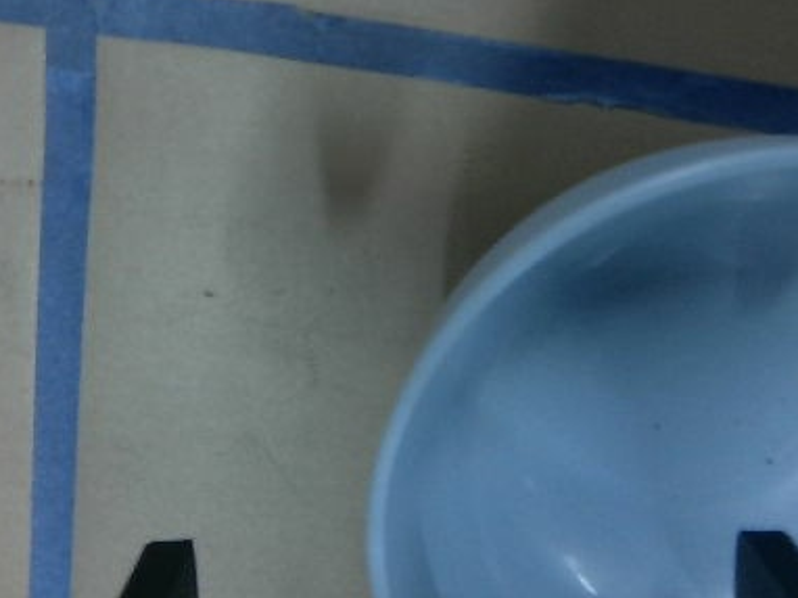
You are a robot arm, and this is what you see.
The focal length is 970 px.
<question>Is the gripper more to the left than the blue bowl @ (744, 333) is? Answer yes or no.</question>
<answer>yes</answer>
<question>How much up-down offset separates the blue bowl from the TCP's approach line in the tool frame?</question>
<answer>up 2.9 cm</answer>
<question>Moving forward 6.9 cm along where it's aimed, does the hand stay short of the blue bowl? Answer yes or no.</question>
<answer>no</answer>
